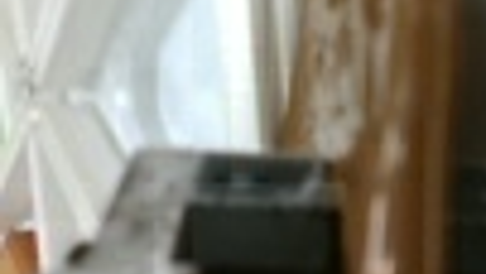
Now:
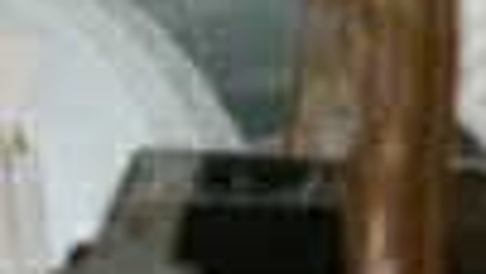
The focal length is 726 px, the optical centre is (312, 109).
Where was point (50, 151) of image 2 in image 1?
out of view
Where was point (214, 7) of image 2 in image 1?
out of view
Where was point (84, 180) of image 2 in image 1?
out of view
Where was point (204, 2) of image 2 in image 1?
out of view
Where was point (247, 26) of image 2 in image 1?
out of view
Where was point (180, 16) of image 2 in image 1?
out of view
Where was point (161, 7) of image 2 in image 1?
out of view
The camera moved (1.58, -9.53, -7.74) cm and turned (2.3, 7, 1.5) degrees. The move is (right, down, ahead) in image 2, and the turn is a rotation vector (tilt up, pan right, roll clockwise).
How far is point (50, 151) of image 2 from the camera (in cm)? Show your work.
Same point in image 1: out of view, so can't triangulate
Estimated depth ≈ 22.2 cm
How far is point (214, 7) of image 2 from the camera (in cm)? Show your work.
Same point in image 1: out of view, so can't triangulate
Estimated depth ≈ 28.8 cm
